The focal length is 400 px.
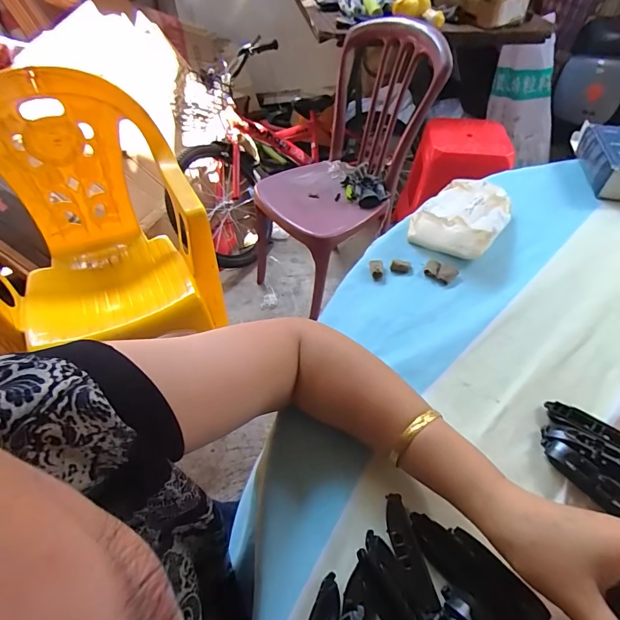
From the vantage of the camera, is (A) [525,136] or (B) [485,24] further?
(A) [525,136]

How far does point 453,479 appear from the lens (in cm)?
27.5

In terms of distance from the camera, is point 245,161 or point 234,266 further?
point 245,161

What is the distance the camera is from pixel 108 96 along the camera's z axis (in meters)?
1.122

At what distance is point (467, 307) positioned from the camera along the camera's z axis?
467 mm

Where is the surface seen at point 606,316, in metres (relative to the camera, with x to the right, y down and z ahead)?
(0.331, 0.007, 0.451)

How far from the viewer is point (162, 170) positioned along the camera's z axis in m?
1.119

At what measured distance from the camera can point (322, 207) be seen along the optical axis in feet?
4.526

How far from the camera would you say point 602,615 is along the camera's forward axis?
0.212 m

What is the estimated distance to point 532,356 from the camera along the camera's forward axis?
41.6cm

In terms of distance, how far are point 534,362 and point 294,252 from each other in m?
1.530

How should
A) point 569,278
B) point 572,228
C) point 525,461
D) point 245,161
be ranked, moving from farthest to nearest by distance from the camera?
point 245,161 → point 572,228 → point 569,278 → point 525,461

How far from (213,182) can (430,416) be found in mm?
1789

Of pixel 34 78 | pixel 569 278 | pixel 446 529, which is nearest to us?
pixel 446 529

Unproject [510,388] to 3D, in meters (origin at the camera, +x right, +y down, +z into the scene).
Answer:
(0.195, 0.077, 0.392)

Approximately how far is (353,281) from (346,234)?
2.512ft

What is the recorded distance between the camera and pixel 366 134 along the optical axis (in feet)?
5.559

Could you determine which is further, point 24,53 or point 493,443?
point 24,53

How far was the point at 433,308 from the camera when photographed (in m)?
0.467

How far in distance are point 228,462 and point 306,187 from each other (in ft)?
3.055

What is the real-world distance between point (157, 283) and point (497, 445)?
3.378 ft

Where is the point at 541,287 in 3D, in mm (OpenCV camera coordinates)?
(277, -27, 482)

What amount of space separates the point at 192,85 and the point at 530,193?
154.7 centimetres
